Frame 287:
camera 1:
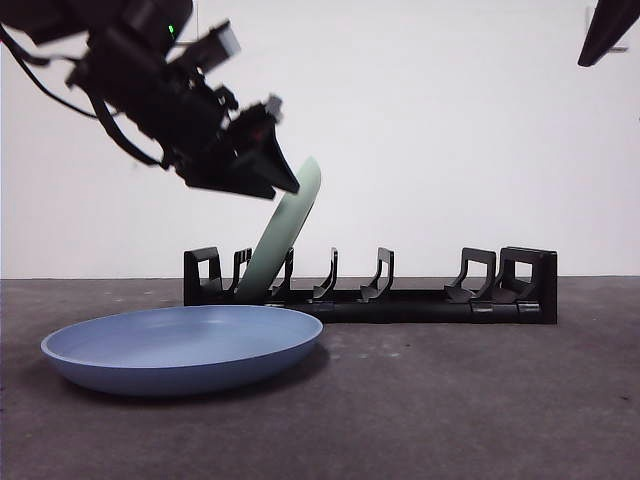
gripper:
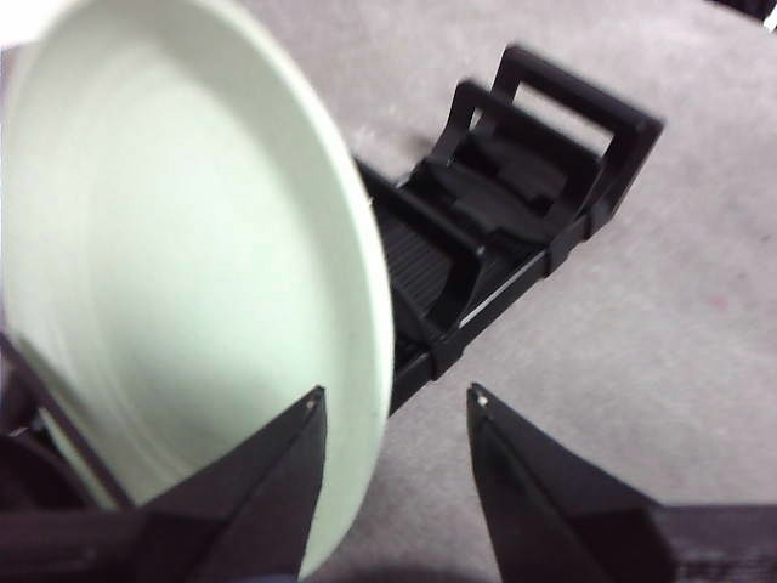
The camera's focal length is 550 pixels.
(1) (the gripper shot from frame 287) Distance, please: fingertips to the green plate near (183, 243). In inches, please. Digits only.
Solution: 4
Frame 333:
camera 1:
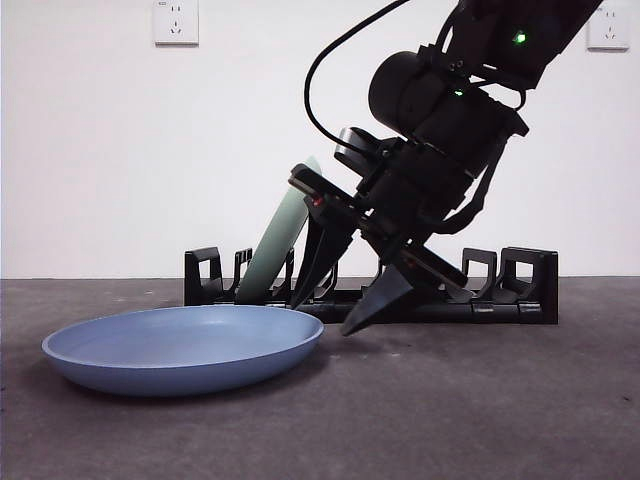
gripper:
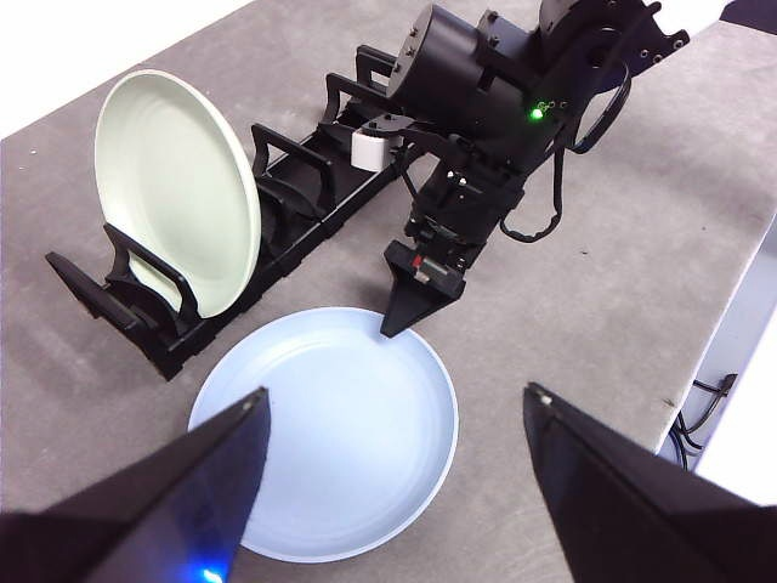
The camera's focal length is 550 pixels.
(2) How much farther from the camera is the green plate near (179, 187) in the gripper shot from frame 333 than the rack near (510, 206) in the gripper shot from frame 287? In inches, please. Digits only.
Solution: 4
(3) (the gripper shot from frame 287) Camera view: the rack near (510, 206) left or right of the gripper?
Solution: right
